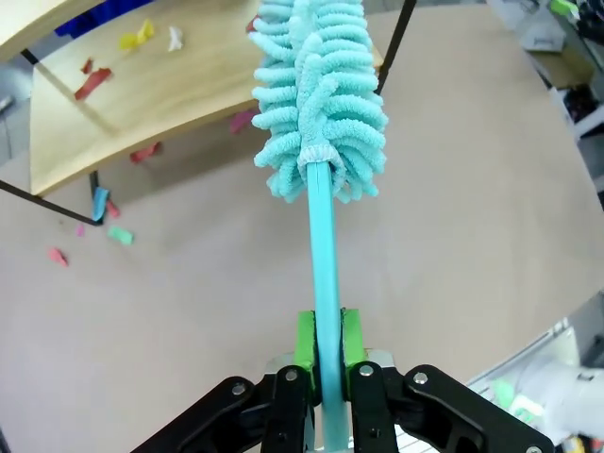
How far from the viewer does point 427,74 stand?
500mm

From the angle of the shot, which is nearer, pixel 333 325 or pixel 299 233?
pixel 333 325

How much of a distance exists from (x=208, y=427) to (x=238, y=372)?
0.36 meters

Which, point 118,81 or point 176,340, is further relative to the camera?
point 176,340

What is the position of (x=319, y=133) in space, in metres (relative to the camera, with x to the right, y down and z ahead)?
(0.005, -0.038, 0.127)

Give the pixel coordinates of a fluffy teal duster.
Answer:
(317,94)

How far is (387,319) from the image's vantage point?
43.5cm

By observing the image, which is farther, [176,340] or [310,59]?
[176,340]

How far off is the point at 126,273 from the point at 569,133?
80.1cm

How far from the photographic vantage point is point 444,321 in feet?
1.44

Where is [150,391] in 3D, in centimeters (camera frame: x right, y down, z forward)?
(-21.4, 21.8, 40.4)

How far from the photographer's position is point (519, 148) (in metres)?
0.49

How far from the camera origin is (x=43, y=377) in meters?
0.39

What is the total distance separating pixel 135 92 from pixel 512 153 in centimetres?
54.8

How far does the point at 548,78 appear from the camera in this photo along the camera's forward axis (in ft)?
4.97

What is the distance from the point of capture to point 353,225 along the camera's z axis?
0.45 meters

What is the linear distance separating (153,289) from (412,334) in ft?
1.16

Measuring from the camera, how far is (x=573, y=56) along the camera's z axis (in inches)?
62.13
